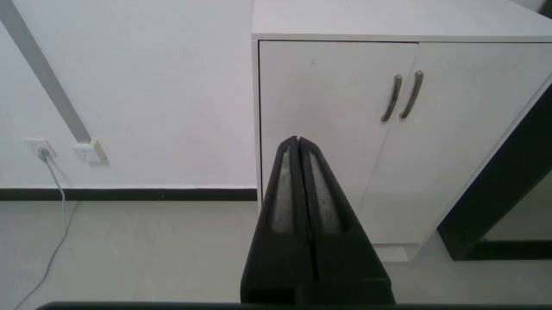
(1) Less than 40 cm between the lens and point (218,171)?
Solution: no
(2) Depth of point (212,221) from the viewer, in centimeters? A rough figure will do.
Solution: The camera is 111 cm from point (212,221).
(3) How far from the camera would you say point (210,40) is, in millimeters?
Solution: I'd say 728 mm.
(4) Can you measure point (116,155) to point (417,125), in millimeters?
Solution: ~955 mm
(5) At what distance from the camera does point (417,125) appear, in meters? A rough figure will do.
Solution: Depth: 0.57 m.
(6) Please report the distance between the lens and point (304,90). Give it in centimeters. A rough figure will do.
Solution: Roughly 49 cm.
